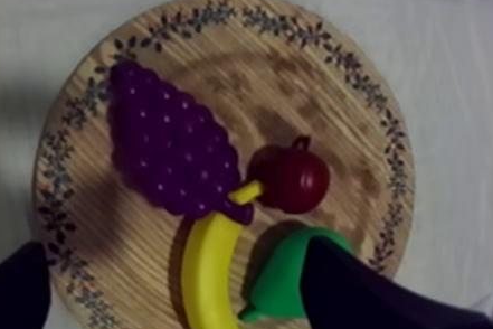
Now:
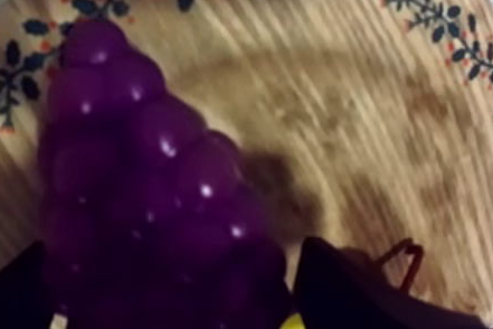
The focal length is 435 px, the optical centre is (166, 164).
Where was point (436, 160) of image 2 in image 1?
[300, 91]
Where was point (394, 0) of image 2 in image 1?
[249, 23]
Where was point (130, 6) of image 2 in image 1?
[137, 54]
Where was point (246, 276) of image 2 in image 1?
[212, 133]
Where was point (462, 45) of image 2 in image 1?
[291, 32]
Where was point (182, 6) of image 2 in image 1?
[158, 50]
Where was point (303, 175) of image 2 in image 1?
[231, 113]
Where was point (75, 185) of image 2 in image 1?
[139, 114]
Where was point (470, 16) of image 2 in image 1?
[292, 17]
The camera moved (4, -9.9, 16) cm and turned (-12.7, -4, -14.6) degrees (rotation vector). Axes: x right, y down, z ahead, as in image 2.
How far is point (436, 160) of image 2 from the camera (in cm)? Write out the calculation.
In image 1: (300, 91)
Lens distortion: too large to triangulate
Depth ≈ 15.8 cm
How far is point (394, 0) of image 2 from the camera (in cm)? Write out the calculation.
In image 1: (249, 23)
Lens distortion: too large to triangulate
Depth ≈ 13.4 cm
